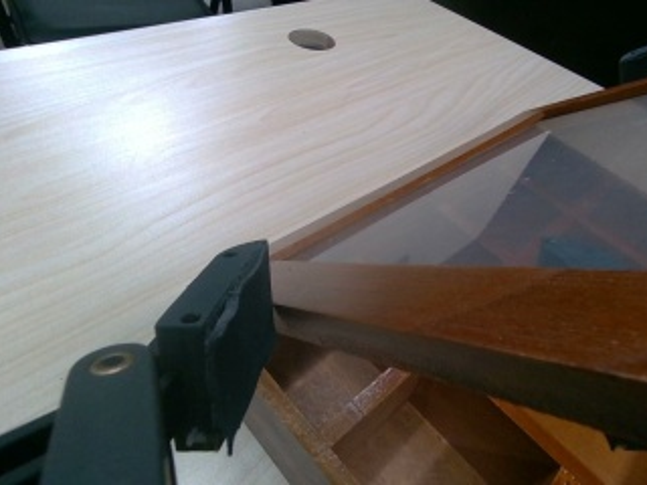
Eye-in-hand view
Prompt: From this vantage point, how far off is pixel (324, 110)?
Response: 37.3 cm

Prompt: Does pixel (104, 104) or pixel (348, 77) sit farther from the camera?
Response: Pixel (348, 77)

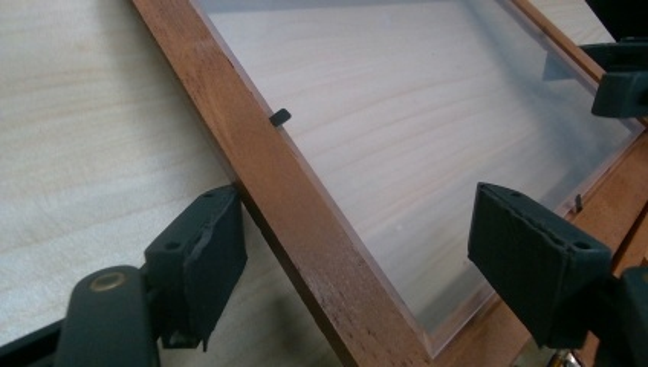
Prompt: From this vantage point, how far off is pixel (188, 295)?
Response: 6.1 cm

